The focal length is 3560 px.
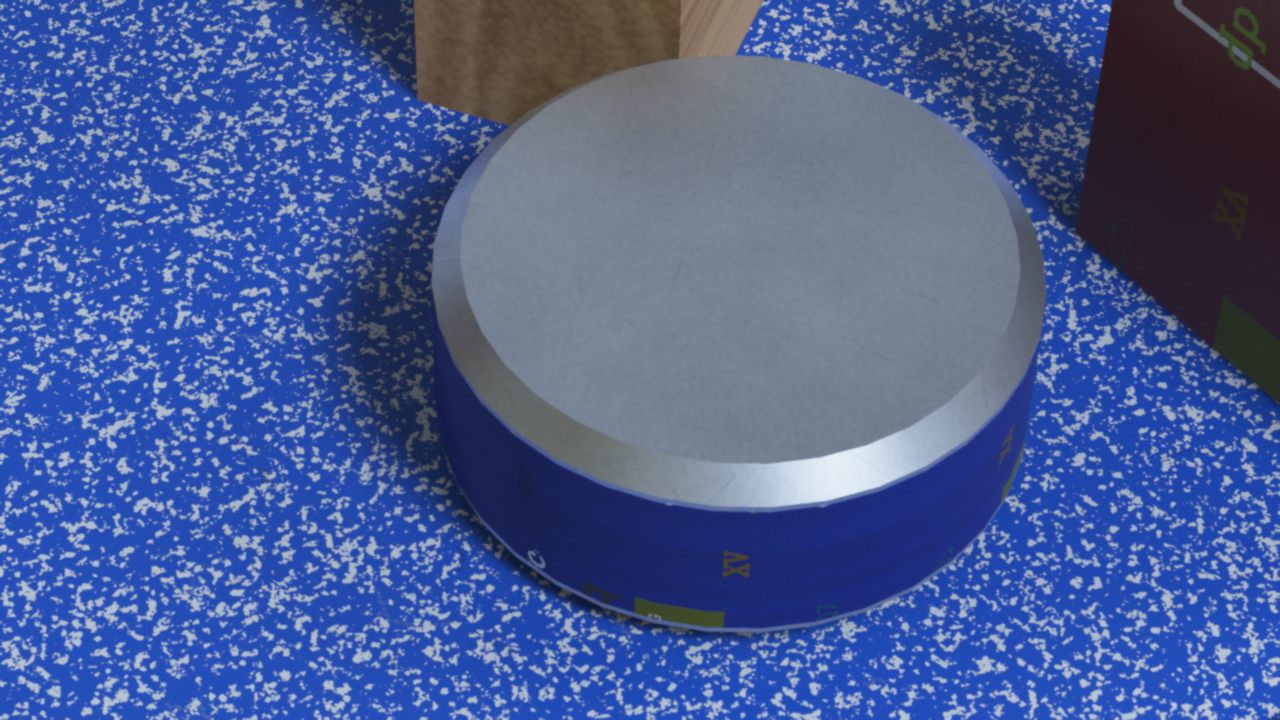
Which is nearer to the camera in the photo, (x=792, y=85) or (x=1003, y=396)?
(x=1003, y=396)

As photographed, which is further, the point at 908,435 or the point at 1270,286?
the point at 1270,286

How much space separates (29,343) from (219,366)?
28 millimetres

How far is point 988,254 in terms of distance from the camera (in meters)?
0.490

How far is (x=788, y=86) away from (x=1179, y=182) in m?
0.058

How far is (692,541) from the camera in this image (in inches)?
18.53

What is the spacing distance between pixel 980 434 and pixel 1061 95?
4.01 inches

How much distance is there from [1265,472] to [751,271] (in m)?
0.083

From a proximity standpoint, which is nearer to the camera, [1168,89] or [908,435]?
[908,435]

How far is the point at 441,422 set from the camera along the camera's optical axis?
0.500 meters

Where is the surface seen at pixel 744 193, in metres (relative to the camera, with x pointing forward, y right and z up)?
(0.497, 0.015, 0.023)

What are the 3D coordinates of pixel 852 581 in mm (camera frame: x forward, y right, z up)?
(481, 29, -30)

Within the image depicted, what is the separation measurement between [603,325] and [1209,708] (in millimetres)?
97

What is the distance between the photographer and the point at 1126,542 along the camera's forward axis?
0.502m

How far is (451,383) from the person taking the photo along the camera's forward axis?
48.6cm

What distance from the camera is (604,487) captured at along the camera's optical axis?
46.8 cm

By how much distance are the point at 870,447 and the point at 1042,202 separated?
9.2 centimetres

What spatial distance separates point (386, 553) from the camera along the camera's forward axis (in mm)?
498

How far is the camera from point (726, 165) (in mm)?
500

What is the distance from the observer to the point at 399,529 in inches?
19.71

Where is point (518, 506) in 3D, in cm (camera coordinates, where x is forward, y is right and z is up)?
(48.4, -1.6, -2.0)
